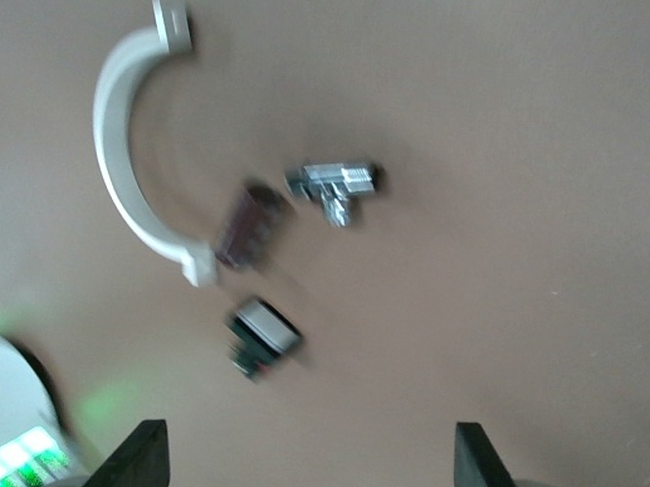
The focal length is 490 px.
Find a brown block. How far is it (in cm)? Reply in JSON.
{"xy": [249, 224], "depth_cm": 33.6}
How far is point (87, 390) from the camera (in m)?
0.528
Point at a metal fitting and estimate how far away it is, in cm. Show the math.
Location: (335, 184)
Opposite edges: (293, 196), (375, 193)
Apparent size = √((375 − 293)² + (196 − 193)²) = 82 px
True size ≈ 5.5 cm
Depth = focal length × true size / apparent size = 490 × 5.5 / 82 = 32.9 cm
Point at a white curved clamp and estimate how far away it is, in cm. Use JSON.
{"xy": [126, 160], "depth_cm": 40.1}
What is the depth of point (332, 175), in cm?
30.4
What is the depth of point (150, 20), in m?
0.354
